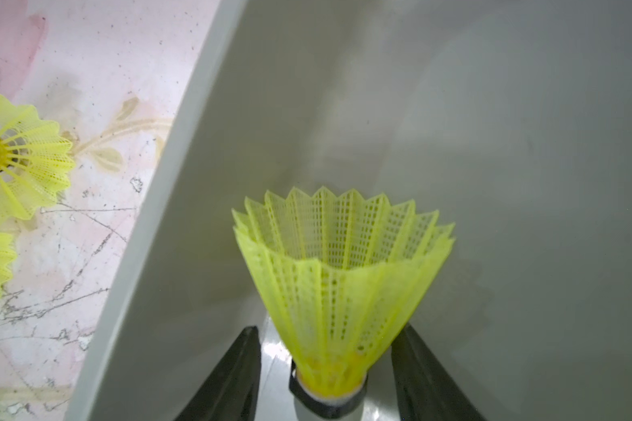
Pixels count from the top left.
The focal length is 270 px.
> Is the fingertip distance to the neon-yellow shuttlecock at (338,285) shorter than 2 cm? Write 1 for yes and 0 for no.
0
